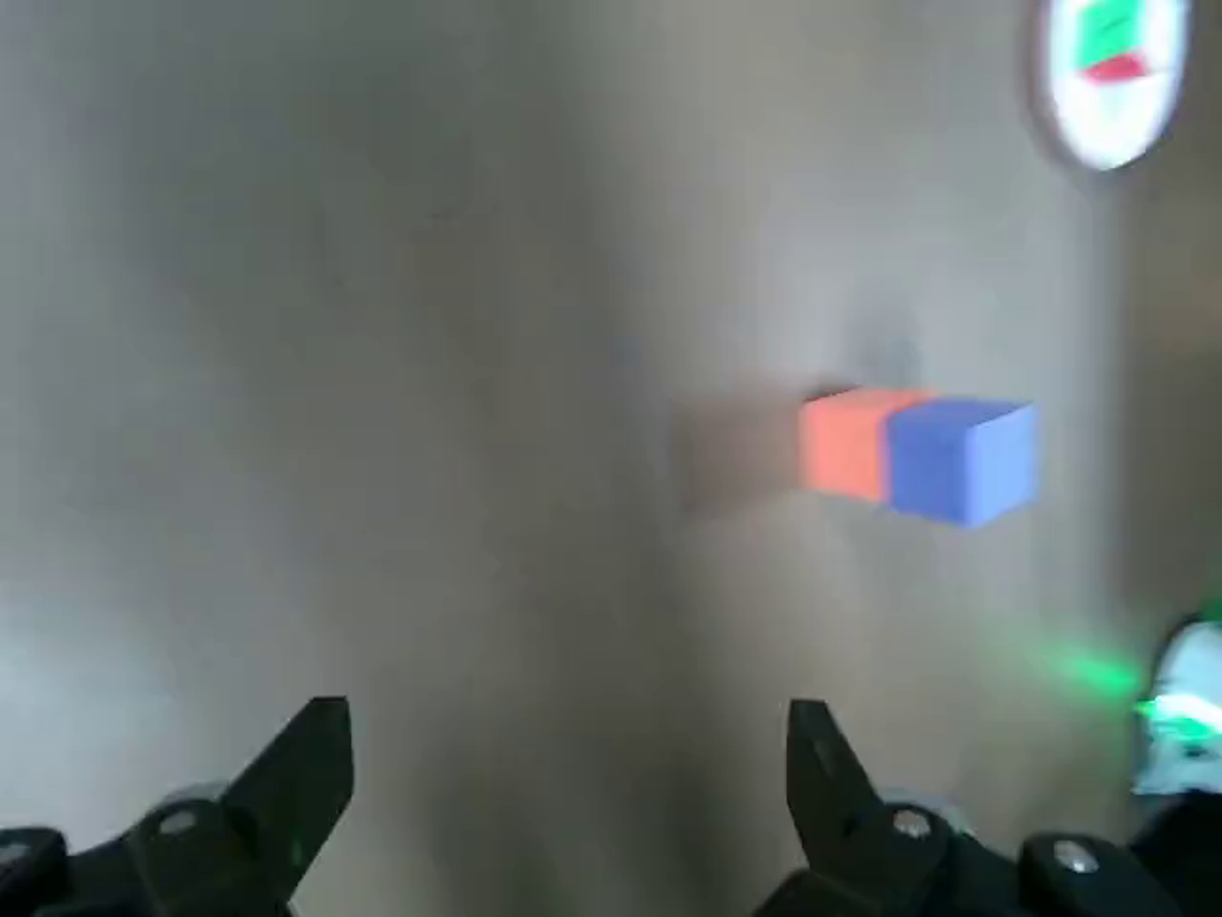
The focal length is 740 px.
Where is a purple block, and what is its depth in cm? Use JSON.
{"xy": [961, 453], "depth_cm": 40.7}
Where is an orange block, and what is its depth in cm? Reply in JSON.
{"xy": [842, 425], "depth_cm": 47.7}
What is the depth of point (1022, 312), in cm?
62.5
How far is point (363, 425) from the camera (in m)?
0.353
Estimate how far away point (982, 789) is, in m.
0.721
